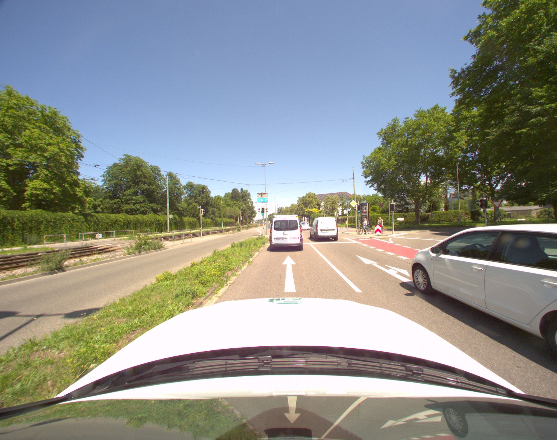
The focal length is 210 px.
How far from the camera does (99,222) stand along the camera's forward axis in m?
24.6

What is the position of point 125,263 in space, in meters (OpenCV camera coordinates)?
(-6.65, 1.86, 8.85)

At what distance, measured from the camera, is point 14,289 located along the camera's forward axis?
17.9 feet

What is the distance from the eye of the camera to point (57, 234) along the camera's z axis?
1989 centimetres

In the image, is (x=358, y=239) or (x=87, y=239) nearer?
(x=358, y=239)

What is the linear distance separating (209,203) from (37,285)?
206ft

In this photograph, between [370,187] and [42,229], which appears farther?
[370,187]

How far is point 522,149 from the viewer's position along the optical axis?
15538 mm

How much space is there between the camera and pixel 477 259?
123 inches

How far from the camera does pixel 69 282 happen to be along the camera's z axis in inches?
236

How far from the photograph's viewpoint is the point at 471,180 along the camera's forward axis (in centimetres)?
3190

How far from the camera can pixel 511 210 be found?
5651 centimetres

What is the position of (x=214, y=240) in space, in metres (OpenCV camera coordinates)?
(-6.66, 2.07, 20.43)

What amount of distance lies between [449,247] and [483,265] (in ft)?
2.39

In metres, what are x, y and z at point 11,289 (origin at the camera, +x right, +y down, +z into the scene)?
(-7.10, 1.83, 5.46)

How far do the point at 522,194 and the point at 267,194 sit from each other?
21.6 metres

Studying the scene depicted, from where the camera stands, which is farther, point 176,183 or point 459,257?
point 176,183

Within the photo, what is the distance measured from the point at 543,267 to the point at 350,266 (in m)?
4.74

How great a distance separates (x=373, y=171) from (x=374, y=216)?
19048 mm

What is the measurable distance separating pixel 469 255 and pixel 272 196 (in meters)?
54.6

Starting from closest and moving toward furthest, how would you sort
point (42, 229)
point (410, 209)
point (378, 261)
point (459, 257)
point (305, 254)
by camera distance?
point (459, 257) → point (378, 261) → point (305, 254) → point (42, 229) → point (410, 209)

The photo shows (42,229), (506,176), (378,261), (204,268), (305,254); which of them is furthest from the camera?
(506,176)

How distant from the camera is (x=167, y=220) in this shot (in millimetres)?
38714
